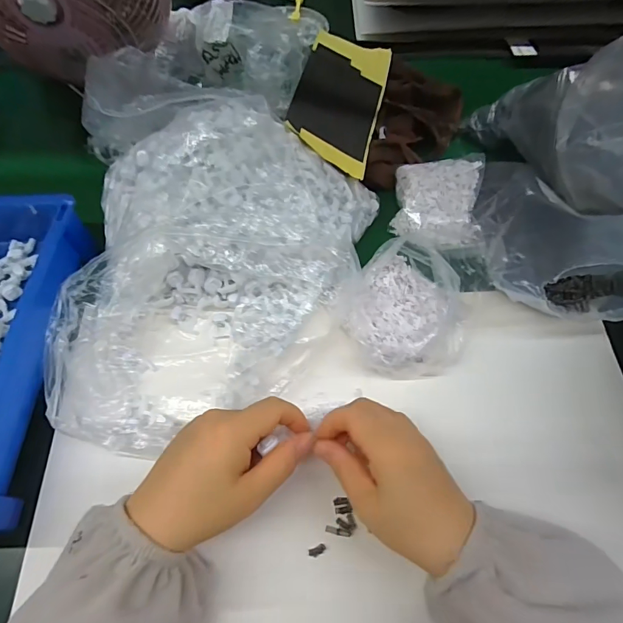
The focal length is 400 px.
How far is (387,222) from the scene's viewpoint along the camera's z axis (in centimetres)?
45.7

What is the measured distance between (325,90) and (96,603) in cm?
49.0

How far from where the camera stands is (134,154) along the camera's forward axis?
0.393 m

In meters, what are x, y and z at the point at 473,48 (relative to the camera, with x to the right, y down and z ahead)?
(0.252, -0.409, 0.624)

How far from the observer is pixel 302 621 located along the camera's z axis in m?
0.289

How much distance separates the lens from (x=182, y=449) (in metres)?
0.258

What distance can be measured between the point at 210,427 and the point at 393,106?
42.0 centimetres

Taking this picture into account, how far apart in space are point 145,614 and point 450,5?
786mm

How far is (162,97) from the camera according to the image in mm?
399

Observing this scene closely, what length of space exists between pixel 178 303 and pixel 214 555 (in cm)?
21.8

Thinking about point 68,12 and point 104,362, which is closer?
point 104,362

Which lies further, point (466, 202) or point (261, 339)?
point (466, 202)

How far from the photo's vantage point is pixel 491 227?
38.9cm

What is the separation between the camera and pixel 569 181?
1.197 feet

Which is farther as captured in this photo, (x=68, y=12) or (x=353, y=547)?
(x=68, y=12)

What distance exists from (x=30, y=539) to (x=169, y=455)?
0.155 meters

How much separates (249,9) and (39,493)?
55.6 centimetres

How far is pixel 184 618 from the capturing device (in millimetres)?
230

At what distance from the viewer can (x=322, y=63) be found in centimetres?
47.2

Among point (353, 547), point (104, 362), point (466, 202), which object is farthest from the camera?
point (466, 202)

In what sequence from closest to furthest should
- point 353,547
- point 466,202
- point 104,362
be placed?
point 353,547, point 104,362, point 466,202

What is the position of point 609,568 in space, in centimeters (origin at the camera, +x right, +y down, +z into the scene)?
(19.3, 16.6, 25.9)

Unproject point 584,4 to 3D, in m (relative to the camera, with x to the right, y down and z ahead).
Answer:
(0.404, -0.453, 0.591)
